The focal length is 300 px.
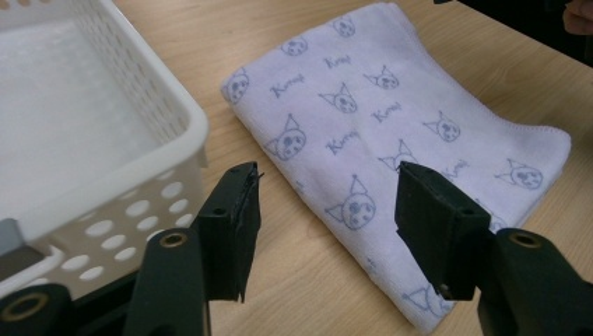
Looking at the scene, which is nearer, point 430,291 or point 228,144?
point 430,291

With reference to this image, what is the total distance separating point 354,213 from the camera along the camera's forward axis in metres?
0.166

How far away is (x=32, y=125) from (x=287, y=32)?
0.758 ft

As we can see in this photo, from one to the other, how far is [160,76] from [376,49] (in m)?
0.184

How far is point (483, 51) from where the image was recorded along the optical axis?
33.5 cm

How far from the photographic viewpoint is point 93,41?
0.241 metres

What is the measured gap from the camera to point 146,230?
140 mm

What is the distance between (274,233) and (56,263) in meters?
0.103

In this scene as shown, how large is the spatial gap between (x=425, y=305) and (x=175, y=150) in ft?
0.445

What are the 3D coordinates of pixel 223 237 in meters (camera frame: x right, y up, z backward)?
(-0.018, -0.016, -0.072)

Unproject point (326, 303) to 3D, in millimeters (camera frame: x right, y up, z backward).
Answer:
(16, -71, -160)

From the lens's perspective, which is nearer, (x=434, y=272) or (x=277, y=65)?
(x=434, y=272)

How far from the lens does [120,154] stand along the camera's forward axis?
200 millimetres

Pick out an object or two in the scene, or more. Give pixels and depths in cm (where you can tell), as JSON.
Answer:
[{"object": "towel", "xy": [392, 133], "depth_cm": 20.6}, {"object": "basket wall", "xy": [112, 168]}]

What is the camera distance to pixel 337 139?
191 mm

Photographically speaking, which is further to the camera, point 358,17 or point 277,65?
point 358,17

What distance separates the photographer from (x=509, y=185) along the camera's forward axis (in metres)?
0.190

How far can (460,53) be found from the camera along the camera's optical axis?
326 mm
